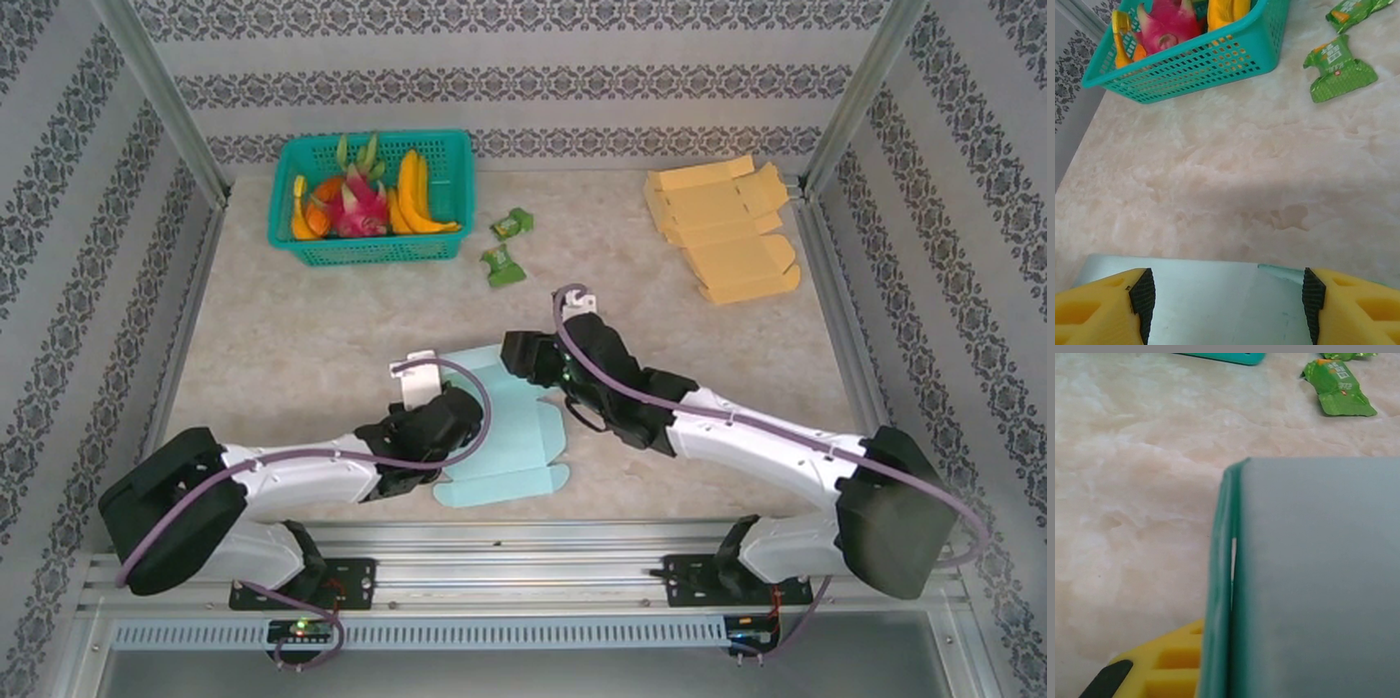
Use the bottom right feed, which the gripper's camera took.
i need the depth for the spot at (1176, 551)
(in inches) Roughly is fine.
7
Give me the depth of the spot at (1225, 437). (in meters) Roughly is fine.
0.25
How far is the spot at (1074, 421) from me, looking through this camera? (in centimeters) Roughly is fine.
23
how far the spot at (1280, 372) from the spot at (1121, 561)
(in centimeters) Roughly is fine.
27
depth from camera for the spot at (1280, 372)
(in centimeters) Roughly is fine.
31
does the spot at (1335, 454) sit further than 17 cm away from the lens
yes
